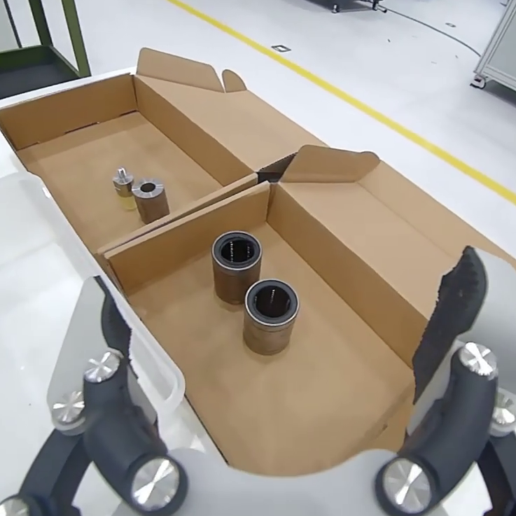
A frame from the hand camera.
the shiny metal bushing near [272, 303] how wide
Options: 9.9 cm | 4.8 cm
4.8 cm
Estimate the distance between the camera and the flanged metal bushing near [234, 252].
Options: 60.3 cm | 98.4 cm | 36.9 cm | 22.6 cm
36.9 cm
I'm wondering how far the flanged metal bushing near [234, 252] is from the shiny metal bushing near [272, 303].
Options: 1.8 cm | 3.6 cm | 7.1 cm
7.1 cm
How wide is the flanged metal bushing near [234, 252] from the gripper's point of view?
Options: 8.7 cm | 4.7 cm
4.7 cm
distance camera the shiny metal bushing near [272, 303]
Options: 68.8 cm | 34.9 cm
34.9 cm
